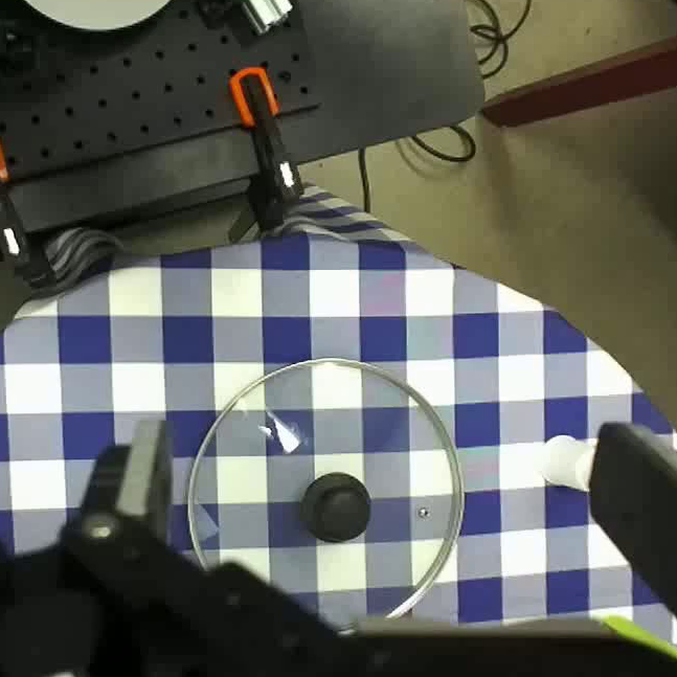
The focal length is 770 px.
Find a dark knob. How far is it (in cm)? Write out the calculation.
Position in the image: (337, 501)
Edge pixels: (301, 507), (369, 507)
Apparent span = 369 − 301 = 68 px
Physical span ≈ 5.8 cm
Depth = focal length × physical span ÷ apparent span = 770 × 5.8 ÷ 68 = 65.7 cm
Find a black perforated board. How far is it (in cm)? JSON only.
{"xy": [122, 91], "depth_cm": 57.7}
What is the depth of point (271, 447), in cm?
67.0
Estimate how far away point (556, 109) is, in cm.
124.9
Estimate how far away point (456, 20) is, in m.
0.626
